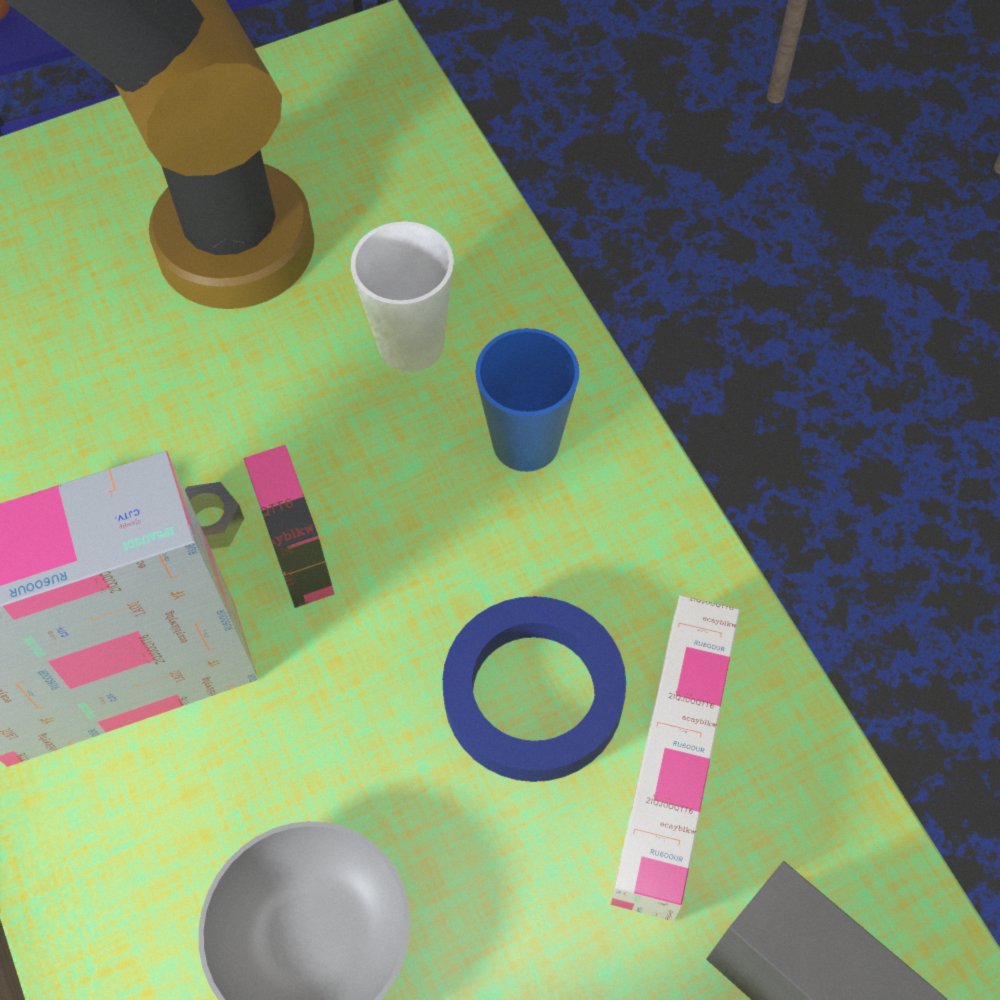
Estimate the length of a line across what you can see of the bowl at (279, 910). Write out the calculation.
Real size ≈ 11.6 cm
Edge pixels: (201, 910), (408, 910)
Apparent size = 408 - 201 = 207 px
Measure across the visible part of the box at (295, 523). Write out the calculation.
Real size ≈ 2.6 cm
Edge pixels: (269, 533), (311, 518)
Apparent size = √((311 - 269)² + (533 - 518)²) = 45 px
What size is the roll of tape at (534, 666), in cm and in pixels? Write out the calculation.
Real size ≈ 11.5 cm
Edge pixels: (534, 596), (534, 781)
Apparent size = 781 - 596 = 185 px
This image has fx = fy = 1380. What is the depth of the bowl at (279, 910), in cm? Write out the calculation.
Depth = focal length · real size / apparent size = 1380 · 11.6 / 207 = 77.3 cm
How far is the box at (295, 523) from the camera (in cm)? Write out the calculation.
Depth = focal length · real size / apparent size = 1380 · 2.6 / 45 = 79.7 cm
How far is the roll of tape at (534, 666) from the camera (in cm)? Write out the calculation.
Depth = focal length · real size / apparent size = 1380 · 11.5 / 185 = 85.8 cm
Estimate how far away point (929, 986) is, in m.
0.69
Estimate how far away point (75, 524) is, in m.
0.70
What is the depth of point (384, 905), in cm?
78.9
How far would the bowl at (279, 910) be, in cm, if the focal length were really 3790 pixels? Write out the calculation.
Depth = focal length · real size / apparent size = 3790 · 11.6 / 207 = 212.4 cm
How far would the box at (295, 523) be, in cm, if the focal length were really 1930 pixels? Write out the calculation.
Depth = focal length · real size / apparent size = 1930 · 2.6 / 45 = 111.5 cm
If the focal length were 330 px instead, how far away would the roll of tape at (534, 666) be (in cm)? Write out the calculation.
Depth = focal length · real size / apparent size = 330 · 11.5 / 185 = 20.5 cm
